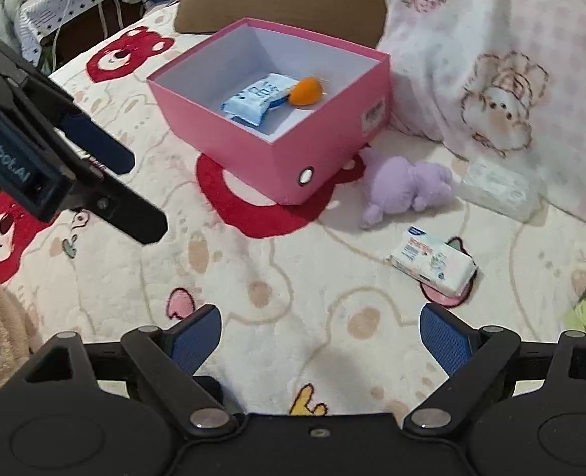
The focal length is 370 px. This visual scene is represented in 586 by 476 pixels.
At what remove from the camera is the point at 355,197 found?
43.0 centimetres

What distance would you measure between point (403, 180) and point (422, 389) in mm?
216

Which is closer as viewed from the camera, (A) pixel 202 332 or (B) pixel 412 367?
(A) pixel 202 332

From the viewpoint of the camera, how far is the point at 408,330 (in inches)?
13.03

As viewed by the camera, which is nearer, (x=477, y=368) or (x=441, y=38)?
(x=477, y=368)

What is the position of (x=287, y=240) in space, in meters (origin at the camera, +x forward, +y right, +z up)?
(0.409, -0.006, -0.003)

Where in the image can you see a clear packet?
(498,183)

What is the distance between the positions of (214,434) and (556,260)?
0.40m

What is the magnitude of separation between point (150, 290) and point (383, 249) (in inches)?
10.22

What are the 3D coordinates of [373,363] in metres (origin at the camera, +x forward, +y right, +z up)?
(0.320, 0.072, -0.113)

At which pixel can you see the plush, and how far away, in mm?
(402, 185), 387 mm

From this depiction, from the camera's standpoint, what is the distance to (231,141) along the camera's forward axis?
40.5 cm

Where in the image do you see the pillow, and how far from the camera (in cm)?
[548, 53], 30.6 cm

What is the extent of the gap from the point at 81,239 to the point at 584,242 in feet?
2.06

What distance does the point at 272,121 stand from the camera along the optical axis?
0.52 metres

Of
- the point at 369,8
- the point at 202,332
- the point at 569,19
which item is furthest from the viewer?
the point at 369,8

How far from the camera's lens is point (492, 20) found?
0.33m

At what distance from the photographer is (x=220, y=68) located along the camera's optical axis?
55.6cm

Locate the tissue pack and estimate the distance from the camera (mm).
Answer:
(431,262), 347 mm

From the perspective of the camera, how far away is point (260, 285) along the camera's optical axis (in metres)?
0.38

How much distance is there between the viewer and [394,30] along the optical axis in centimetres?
43.7
